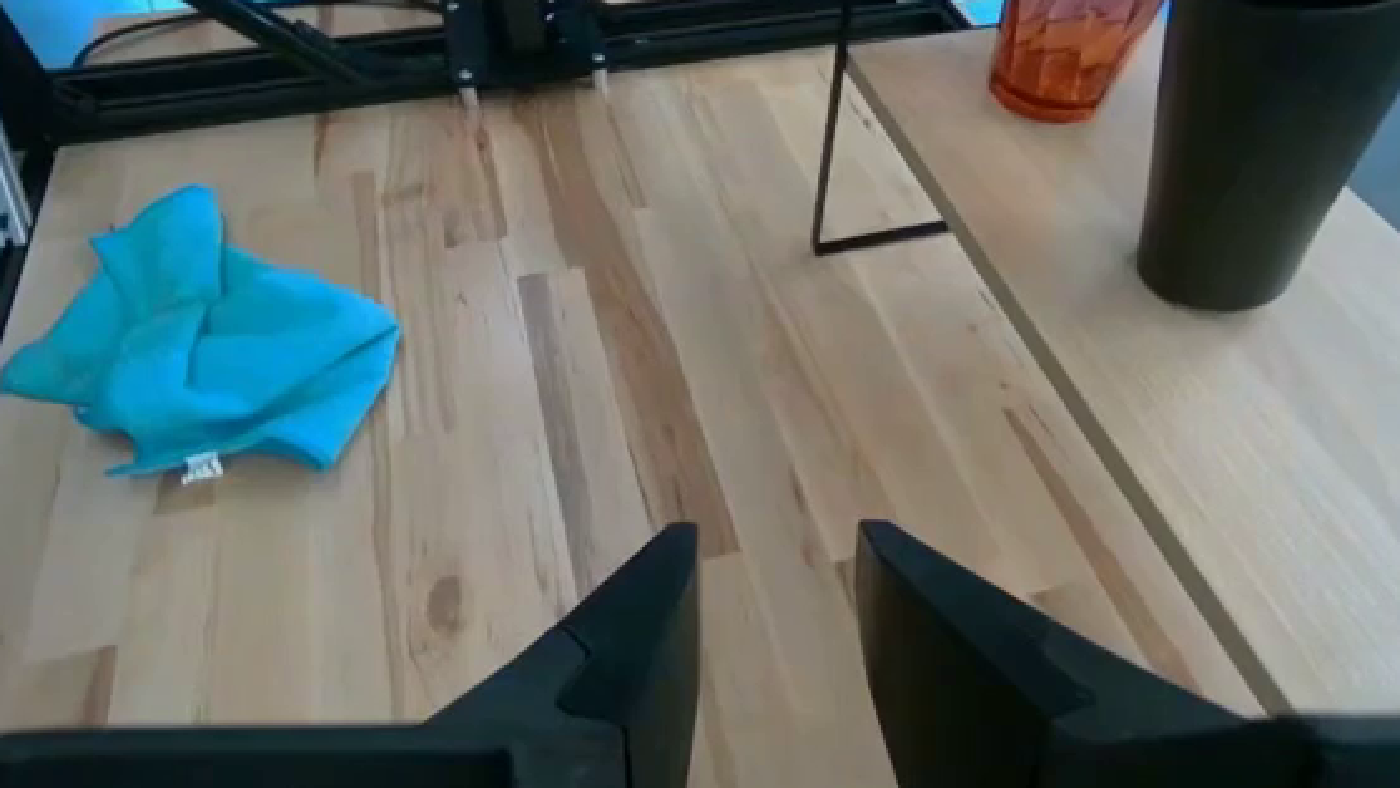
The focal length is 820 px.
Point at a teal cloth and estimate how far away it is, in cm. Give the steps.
Position in the image: (212, 352)
Endpoints: (129, 473), (269, 267)
Span in pixels = sqrt((269 - 129)^2 + (473 - 267)^2) = 249 px
Real span ≈ 13.7 cm
Distance = focal length * real span / span in pixels = 820 * 13.7 / 249 = 45.1 cm
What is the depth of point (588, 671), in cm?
6.6
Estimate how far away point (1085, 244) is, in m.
0.365
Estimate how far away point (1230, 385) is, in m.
0.320
